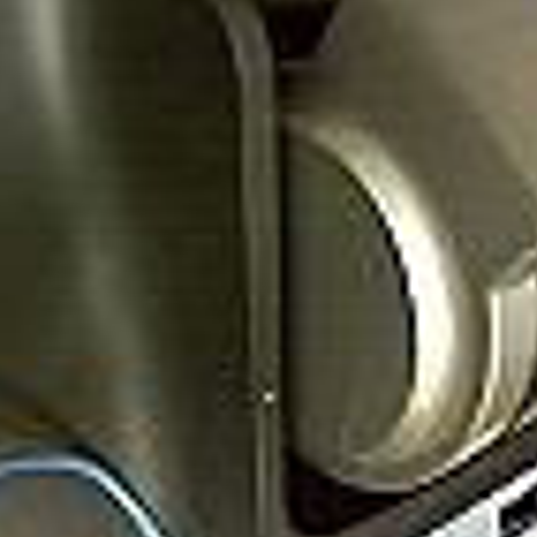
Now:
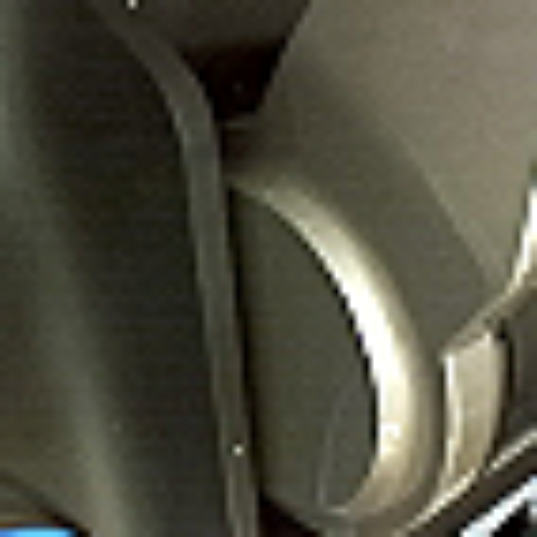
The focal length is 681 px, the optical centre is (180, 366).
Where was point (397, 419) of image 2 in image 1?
[436, 360]
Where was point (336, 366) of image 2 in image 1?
[377, 306]
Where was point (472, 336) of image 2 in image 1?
[520, 276]
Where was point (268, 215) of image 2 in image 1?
[321, 154]
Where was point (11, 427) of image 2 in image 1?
[47, 357]
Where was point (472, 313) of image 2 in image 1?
[520, 252]
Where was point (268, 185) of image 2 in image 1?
[321, 124]
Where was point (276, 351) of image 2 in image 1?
[315, 294]
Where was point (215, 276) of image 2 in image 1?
[262, 213]
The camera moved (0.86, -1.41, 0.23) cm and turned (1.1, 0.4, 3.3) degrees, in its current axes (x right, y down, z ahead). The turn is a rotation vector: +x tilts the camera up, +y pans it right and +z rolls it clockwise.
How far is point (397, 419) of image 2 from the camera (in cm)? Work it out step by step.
In image 1: (436, 360)
Lens distortion: small
Without the rotation = (436, 360) rotated by (-1.1, -0.4, -3.3) degrees = (430, 359)
Parallax in y = 359 − 419 = -60 px
Pixels from centre = 359 − 366 = -7 px
Depth = (focal length × move down − pixels from centre × move ahead) ÷ parallax = (681 × (-1.41) − (-7) × 0.23) ÷ (-60) = (-960.21 − (-1.61)) ÷ (-60) = -958.6 ÷ (-60) = 16.0 cm
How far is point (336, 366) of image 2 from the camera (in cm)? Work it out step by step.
In image 1: (377, 306)
Lens distortion: small
Without the rotation = (377, 306) rotated by (-1.1, -0.4, -3.3) degrees = (368, 308)
Parallax in y = 308 − 366 = -58 px
Pixels from centre = 308 − 366 = -58 px
Depth = (focal length × move down − pixels from centre × move ahead) ÷ parallax = (681 × (-1.41) − (-58) × 0.23) ÷ (-58) = (-960.21 − (-13.34)) ÷ (-58) = -946.87 ÷ (-58) = 16.3 cm
